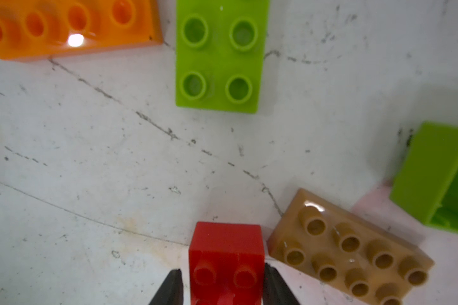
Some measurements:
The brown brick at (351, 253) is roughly 3.3 cm across.
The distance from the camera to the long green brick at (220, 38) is 7.3 cm.
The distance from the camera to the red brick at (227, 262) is 8.9 cm.
